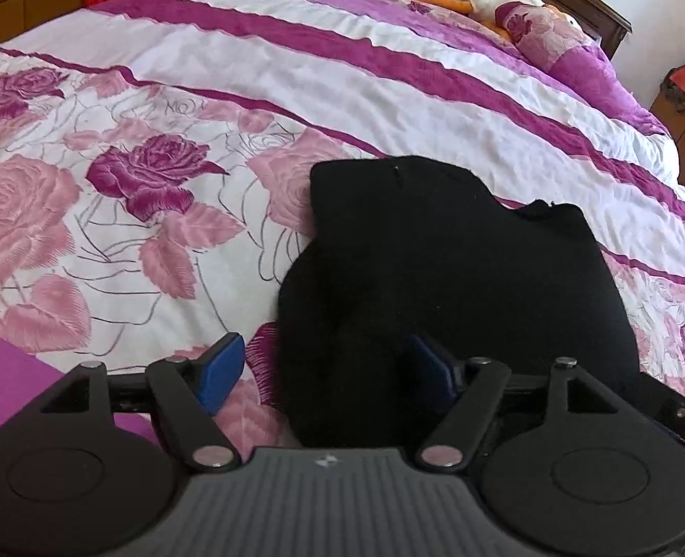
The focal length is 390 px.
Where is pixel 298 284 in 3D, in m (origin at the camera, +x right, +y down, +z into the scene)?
(-0.023, 0.003, 0.199)

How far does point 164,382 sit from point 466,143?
0.402 m

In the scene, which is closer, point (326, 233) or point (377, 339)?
point (377, 339)

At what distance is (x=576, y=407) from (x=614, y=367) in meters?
0.147

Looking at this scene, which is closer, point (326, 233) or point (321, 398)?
point (321, 398)

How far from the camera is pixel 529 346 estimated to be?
182 millimetres

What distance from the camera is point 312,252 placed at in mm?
215

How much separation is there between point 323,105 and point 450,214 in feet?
0.648

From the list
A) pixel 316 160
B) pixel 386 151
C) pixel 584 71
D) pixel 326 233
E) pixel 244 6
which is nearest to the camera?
pixel 326 233

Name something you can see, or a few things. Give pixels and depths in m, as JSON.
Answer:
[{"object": "black garment", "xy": [438, 278], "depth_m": 0.196}]

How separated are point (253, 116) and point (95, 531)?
323mm

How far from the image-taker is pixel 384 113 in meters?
0.382

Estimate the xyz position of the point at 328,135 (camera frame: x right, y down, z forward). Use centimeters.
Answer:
(-1.2, -12.5, 32.4)

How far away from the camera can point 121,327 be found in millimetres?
165

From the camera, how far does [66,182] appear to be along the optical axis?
20.1cm

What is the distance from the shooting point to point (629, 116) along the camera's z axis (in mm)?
813

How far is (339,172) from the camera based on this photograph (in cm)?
25.2

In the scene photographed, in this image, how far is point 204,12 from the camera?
1.696 feet
